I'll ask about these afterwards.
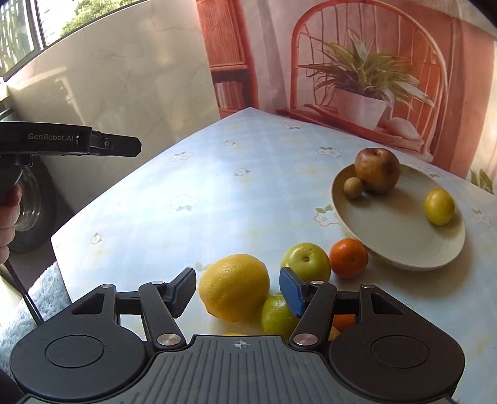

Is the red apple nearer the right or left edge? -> right
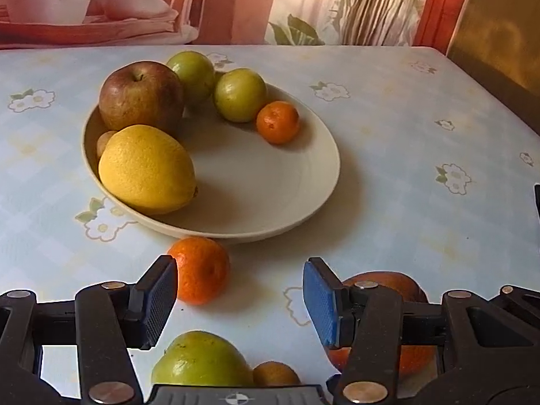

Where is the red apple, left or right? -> left
